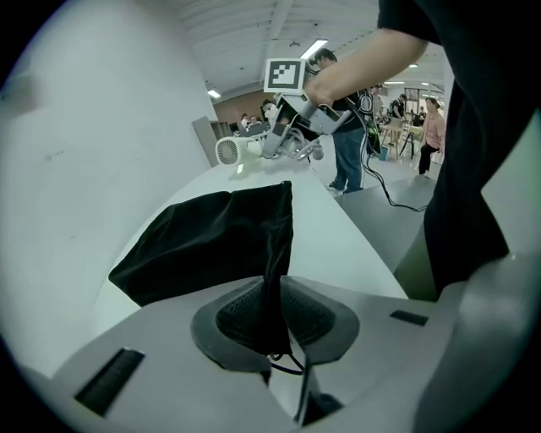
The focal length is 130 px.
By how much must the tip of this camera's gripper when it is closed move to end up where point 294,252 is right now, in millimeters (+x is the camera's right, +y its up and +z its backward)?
(20, 10, -30)

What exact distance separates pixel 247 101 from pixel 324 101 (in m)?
5.26

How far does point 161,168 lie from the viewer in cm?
46.3

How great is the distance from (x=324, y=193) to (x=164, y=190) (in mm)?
620

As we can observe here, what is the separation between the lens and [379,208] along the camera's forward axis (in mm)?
1006

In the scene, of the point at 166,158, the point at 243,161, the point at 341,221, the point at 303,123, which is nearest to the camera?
the point at 341,221

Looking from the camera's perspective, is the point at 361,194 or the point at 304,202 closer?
the point at 304,202

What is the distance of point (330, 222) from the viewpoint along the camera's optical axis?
0.531 ft

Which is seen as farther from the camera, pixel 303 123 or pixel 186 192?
pixel 186 192

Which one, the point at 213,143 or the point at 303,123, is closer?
the point at 303,123

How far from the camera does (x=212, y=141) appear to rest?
3.015 ft

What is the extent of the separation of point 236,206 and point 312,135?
0.21 metres

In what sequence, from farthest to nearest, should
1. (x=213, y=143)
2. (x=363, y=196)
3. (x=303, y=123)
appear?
1. (x=363, y=196)
2. (x=213, y=143)
3. (x=303, y=123)

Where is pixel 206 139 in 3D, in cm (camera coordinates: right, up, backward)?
(-52.1, 61.3, -89.8)

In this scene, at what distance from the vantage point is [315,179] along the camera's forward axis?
0.25 meters

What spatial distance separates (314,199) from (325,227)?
0.210ft

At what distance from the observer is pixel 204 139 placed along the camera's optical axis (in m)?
0.89

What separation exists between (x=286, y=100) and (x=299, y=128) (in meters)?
0.06

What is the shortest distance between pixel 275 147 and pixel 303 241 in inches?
7.24

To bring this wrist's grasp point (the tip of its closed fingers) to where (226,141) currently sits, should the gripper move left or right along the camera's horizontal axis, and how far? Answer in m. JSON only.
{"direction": "left", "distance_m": 0.102}

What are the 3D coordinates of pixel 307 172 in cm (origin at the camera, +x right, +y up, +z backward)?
(8.6, 9.9, -28.2)

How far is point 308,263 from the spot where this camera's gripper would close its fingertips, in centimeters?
3.8

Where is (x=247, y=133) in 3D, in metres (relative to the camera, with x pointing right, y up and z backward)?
(-0.690, 2.450, -3.432)

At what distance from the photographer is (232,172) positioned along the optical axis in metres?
0.39

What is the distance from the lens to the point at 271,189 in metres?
0.20

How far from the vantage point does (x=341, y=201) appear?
121.1 cm
